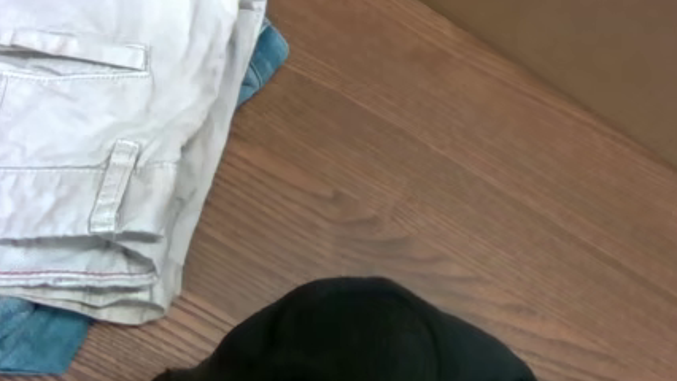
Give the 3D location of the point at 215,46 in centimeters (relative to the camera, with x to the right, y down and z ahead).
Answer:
(-6.9, -8.1, 30.0)

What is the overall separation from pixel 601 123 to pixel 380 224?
30.5cm

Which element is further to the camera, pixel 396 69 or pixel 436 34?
pixel 436 34

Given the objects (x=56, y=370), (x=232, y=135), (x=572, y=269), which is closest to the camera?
(x=56, y=370)

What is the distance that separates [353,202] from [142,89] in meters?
0.17

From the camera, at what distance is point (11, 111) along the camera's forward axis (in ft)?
0.90

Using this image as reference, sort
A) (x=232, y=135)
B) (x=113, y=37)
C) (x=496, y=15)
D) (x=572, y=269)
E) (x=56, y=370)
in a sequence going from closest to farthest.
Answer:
(x=56, y=370) → (x=113, y=37) → (x=232, y=135) → (x=572, y=269) → (x=496, y=15)

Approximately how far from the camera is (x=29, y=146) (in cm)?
26.6

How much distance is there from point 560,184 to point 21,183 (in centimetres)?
42.1

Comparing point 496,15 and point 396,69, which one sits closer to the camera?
point 396,69

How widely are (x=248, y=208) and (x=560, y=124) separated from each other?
33.4 centimetres

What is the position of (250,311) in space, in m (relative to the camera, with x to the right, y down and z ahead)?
(-0.056, 0.078, 0.331)

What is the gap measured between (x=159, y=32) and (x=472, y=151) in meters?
0.28

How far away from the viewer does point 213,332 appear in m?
0.32

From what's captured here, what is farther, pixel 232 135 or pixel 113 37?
pixel 232 135

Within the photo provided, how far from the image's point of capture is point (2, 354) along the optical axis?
0.25 m

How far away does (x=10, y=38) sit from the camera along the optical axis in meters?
0.29

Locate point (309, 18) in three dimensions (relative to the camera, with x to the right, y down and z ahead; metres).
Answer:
(-0.026, -0.154, 0.475)

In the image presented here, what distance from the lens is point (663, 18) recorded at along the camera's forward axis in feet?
1.45

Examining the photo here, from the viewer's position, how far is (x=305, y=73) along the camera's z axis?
0.44 metres

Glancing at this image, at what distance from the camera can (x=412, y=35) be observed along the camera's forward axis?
50.8cm

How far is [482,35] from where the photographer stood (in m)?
0.54

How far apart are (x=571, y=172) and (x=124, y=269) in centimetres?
40.5
